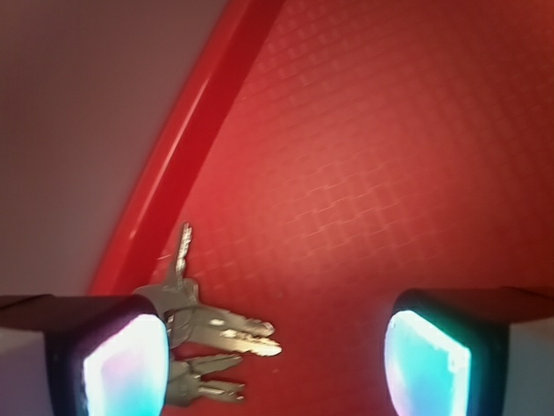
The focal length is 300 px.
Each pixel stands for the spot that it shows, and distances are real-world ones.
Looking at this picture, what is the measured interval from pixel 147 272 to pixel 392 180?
4.73 inches

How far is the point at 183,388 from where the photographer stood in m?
0.127

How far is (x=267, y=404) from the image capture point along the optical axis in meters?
0.121

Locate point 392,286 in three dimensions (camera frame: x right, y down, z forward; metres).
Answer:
(0.047, 0.032, 0.118)

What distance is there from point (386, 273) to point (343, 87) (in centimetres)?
8.5

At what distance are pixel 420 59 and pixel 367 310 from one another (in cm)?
11.3

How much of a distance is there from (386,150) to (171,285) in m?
0.115

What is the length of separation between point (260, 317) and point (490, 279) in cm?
9.4

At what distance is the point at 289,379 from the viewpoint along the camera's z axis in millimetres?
121

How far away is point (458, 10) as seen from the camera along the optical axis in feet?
0.425

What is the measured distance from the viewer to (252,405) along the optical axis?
122mm

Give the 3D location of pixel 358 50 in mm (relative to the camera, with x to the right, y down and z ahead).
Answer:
(38, -74, 136)

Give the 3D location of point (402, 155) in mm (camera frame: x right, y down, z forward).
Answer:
(53, -22, 126)

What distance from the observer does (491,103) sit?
4.77 inches

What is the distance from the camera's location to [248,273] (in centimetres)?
13.1

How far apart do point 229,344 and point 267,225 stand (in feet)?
0.181

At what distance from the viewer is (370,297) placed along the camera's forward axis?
0.392 feet

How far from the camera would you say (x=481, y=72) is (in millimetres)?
124
